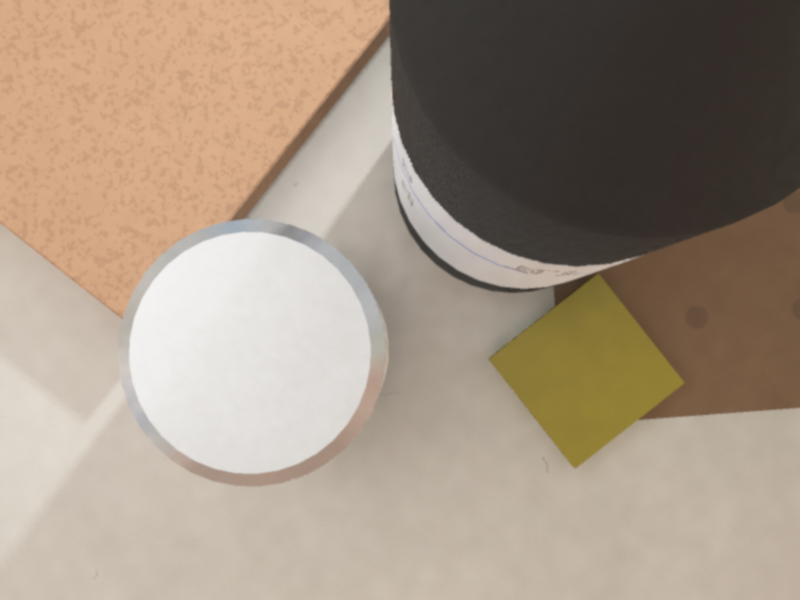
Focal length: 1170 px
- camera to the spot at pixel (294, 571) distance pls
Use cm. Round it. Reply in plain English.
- I'd estimate 43 cm.
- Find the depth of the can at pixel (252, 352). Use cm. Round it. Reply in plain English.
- 32 cm, roughly.
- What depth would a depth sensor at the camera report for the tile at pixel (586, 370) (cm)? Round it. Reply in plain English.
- Approximately 42 cm.
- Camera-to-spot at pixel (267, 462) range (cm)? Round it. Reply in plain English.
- 32 cm, roughly.
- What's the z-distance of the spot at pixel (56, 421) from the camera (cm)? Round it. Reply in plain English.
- 43 cm from the camera.
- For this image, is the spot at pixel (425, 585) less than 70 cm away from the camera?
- yes
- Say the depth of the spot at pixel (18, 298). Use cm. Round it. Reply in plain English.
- The spot at pixel (18, 298) sits about 43 cm away.
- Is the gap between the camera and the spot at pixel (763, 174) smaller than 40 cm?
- yes
